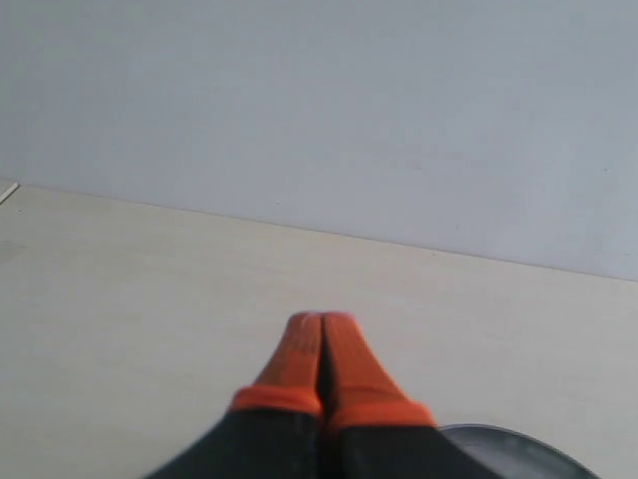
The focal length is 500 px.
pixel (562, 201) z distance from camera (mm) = 672
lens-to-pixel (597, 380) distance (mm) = 573
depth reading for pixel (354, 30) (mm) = 548
